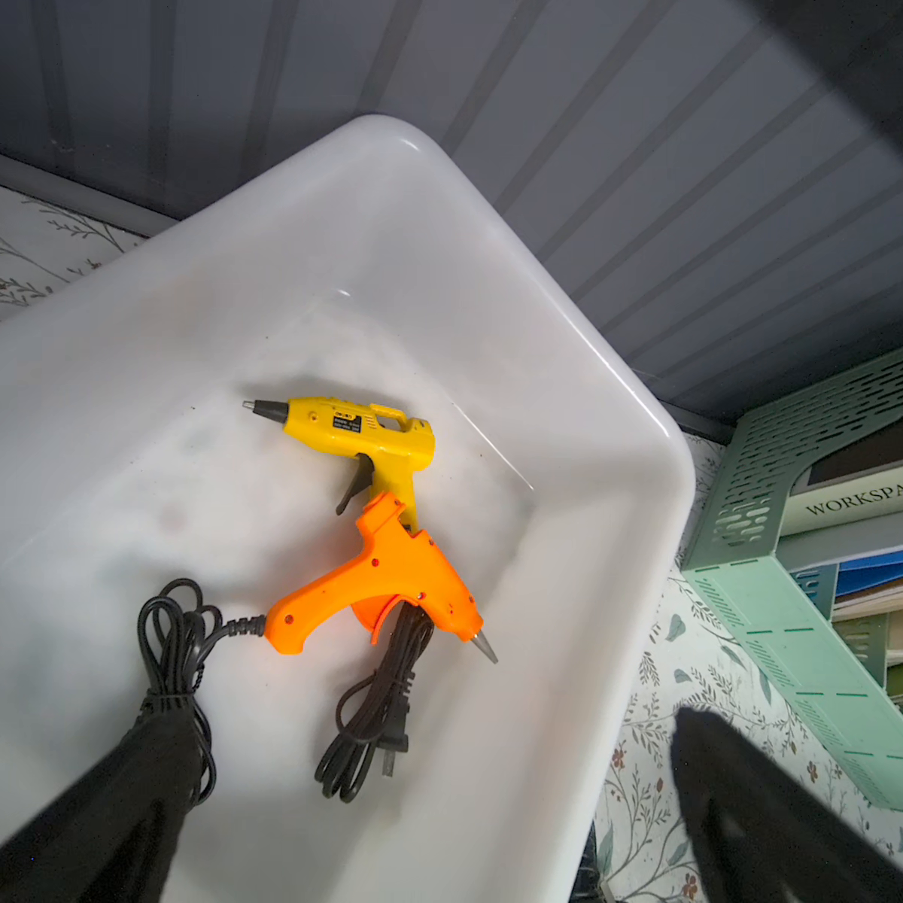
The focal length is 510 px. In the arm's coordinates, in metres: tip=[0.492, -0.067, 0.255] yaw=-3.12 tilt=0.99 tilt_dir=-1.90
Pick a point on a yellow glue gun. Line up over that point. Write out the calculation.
Yellow glue gun: pixel (369, 428)
Where the gripper would land: (234, 712)
Offset right in the picture ≈ 0.058 m
Offset up in the picture ≈ 0.162 m
Picture right, in the arm's axes = (cos(yaw), sin(yaw)) = (cos(-3.12), sin(-3.12)) = (-1.000, -0.022)
Picture up, in the arm's axes = (-sin(yaw), cos(yaw)) = (0.022, -1.000)
Move = offset right · picture right + offset up · picture up = 0.058 · (-1.000, -0.022) + 0.162 · (0.022, -1.000) = (-0.054, -0.163) m
New position = tip + move = (0.492, -0.067) + (-0.054, -0.163) = (0.438, -0.230) m
Length of the move = √((-0.054)² + (-0.163)²) = 0.172 m
Already lined up (within 0.02 m)? 0.172 ≥ 0.02, so no
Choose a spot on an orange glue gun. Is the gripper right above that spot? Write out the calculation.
Orange glue gun: pixel (376, 578)
Where the gripper would land: (234, 712)
Offset right in the picture ≈ 0.064 m
Offset up in the picture ≈ 0.068 m
Picture right, in the arm's axes = (cos(yaw), sin(yaw)) = (cos(-3.12), sin(-3.12)) = (-1.000, -0.022)
Picture up, in the arm's axes = (-sin(yaw), cos(yaw)) = (0.022, -1.000)
Move = offset right · picture right + offset up · picture up = 0.064 · (-1.000, -0.022) + 0.068 · (0.022, -1.000) = (-0.063, -0.069) m
New position = tip + move = (0.492, -0.067) + (-0.063, -0.069) = (0.429, -0.136) m
Length of the move = √((-0.063)² + (-0.069)²) = 0.093 m
Lined up (within 0.02 m)? 0.093 ≥ 0.02, so no
